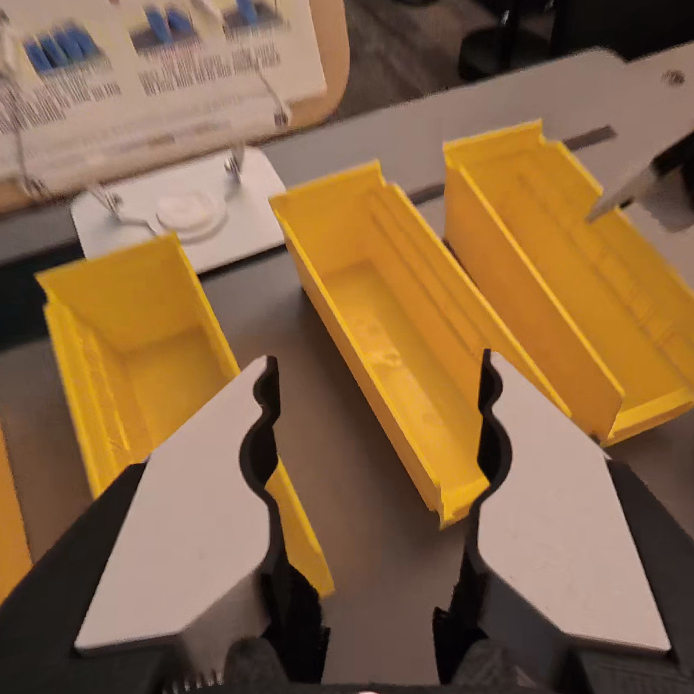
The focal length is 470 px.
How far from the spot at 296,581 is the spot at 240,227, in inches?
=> 14.8 in
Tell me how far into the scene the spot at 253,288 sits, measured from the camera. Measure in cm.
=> 49.8 cm
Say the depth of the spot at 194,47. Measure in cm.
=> 38.0 cm
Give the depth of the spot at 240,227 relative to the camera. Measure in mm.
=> 541 mm
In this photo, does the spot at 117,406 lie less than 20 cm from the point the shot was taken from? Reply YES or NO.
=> NO
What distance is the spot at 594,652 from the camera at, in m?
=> 0.054 m
